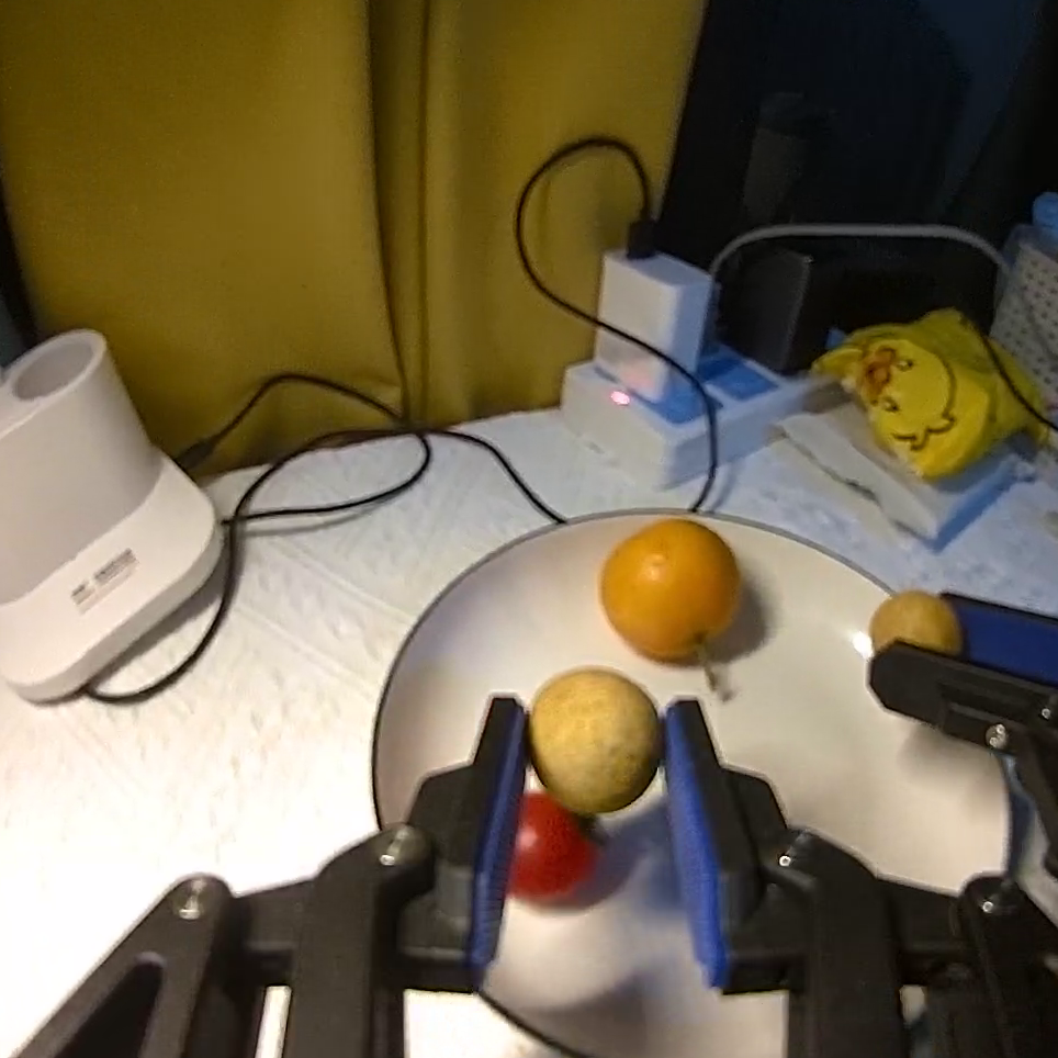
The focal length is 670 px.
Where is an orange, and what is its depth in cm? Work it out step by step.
Position in the image: (672, 581)
Edges: (621, 636), (720, 538)
Apparent size = √((720 − 621)² + (636 − 538)²) = 139 px
Actual size ≈ 4.1 cm
Distance = focal length × actual size ÷ apparent size = 670 × 4.1 ÷ 139 = 19.8 cm
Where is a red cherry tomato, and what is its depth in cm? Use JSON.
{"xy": [555, 853], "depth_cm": 14.2}
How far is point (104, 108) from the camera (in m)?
0.14
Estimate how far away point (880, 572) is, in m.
0.27
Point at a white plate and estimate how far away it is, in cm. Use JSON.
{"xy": [605, 977], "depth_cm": 13.8}
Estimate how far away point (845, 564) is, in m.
0.22
